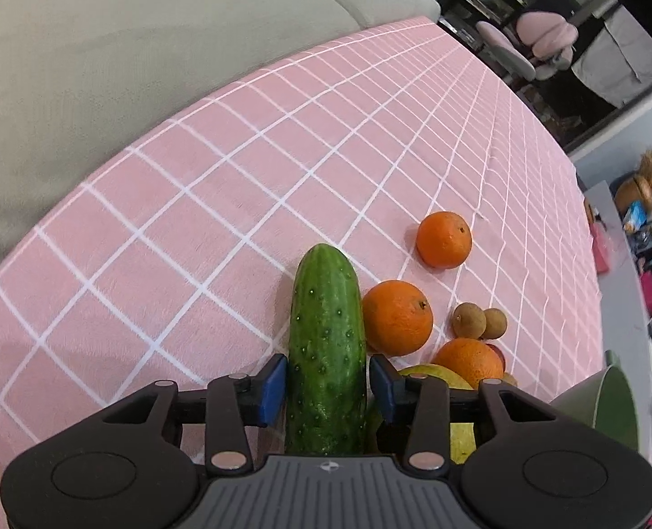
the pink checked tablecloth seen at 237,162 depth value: 204 mm
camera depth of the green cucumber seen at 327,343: 142 mm
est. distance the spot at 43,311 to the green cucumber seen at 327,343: 139 mm
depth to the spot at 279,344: 168 mm
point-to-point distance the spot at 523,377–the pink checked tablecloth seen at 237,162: 294 mm
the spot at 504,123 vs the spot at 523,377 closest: the spot at 523,377
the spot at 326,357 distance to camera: 137 mm
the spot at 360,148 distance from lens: 269 mm
